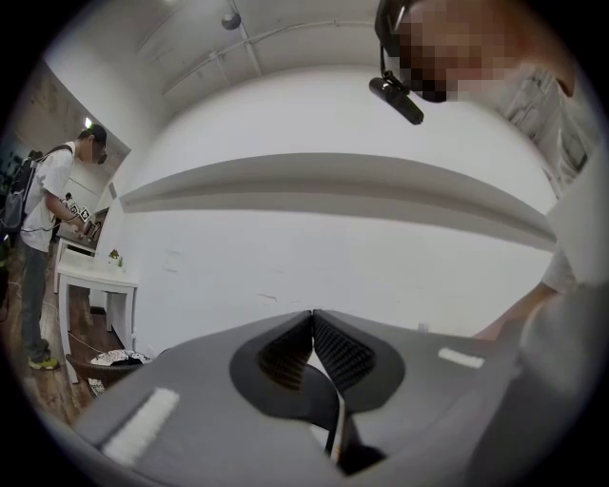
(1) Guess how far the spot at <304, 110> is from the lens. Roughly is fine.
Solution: Roughly 22 inches
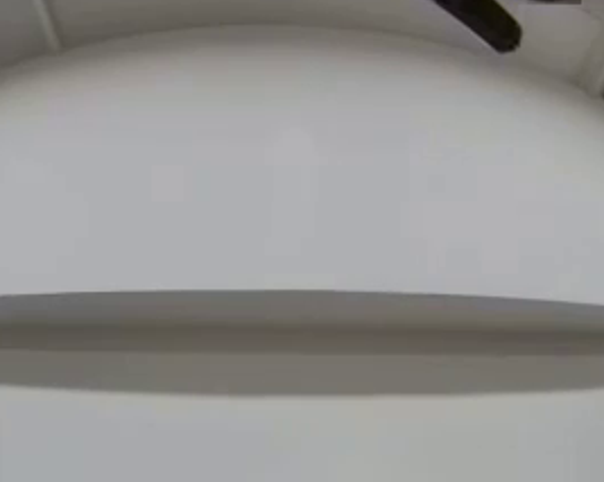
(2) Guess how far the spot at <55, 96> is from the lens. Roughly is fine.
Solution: Roughly 45 inches
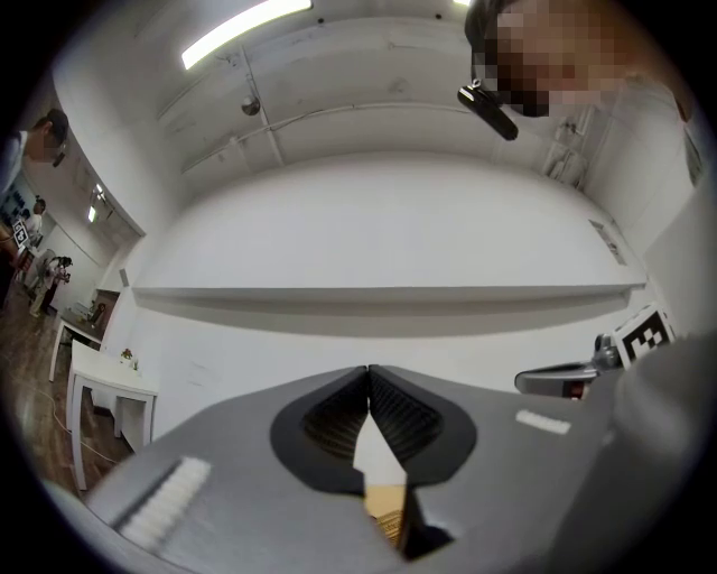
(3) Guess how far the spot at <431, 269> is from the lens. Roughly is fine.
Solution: Roughly 25 inches
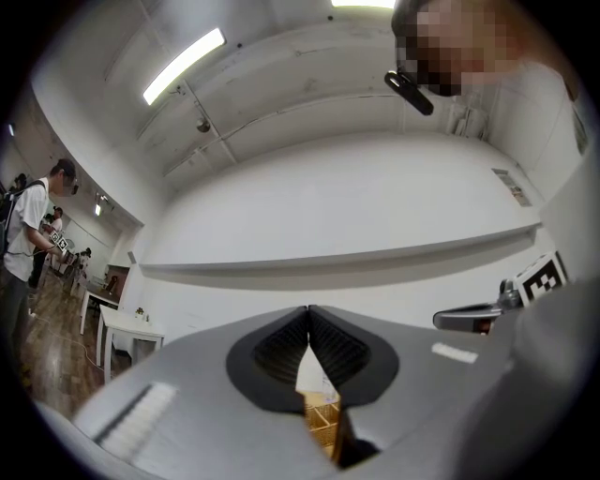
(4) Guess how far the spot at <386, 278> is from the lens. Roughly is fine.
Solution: Roughly 29 inches
